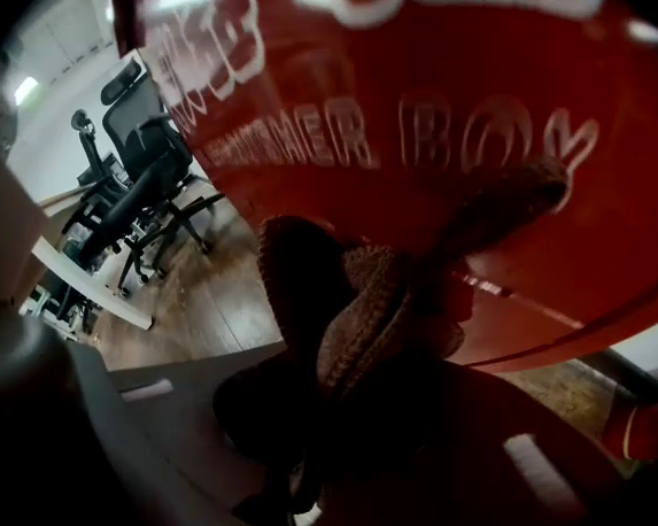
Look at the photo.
- I'd like the distance from the camera to the spot at pixel (213, 210). Use mm.
= 912
- I'd like the distance from the camera to the spot at pixel (198, 306). Use mm.
= 529
- I'd like the distance from the camera to the spot at pixel (201, 295). Use mm.
= 551
- I'd like the distance from the camera to the spot at pixel (257, 289). Use mm.
= 498
- I'd like the distance from the camera to the spot at pixel (248, 304). Use mm.
= 481
- I'd like the distance from the camera to the spot at pixel (211, 300). Use mm.
= 527
